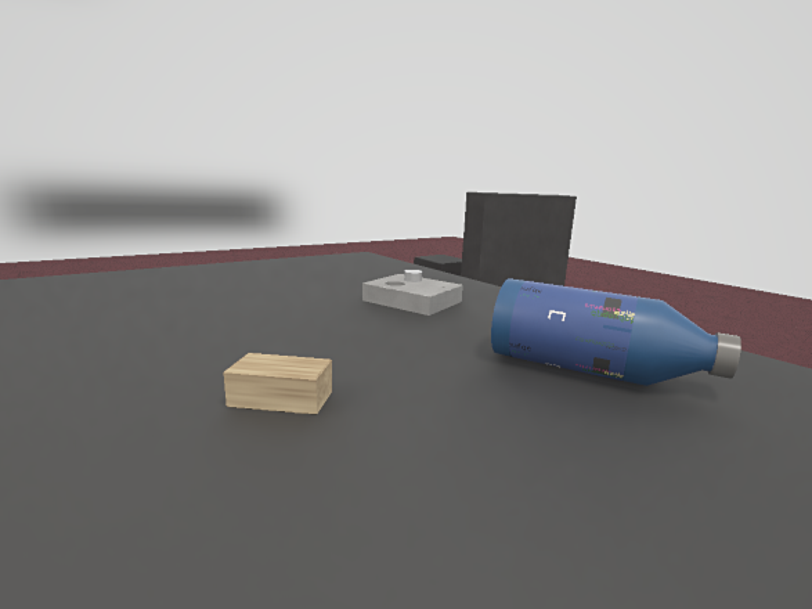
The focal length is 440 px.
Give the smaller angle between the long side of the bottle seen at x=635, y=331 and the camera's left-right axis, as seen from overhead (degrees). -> 30
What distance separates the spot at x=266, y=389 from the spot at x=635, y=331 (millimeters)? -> 244
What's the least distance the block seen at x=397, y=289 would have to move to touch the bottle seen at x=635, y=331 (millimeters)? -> 103
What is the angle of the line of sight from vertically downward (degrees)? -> 74
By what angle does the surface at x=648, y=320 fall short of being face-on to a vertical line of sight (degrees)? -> 45
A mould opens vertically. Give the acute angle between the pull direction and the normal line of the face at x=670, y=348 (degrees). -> 78
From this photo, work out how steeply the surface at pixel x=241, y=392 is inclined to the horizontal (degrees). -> 90
